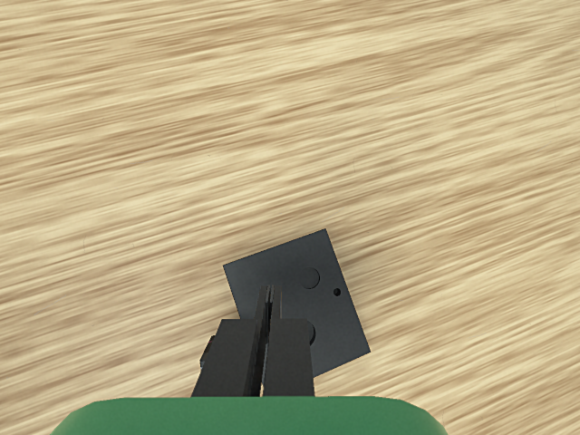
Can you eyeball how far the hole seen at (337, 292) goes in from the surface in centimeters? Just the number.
0.9
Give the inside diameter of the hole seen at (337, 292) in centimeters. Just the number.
0.6
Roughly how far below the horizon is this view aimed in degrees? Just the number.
80
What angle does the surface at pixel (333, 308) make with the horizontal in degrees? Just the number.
0
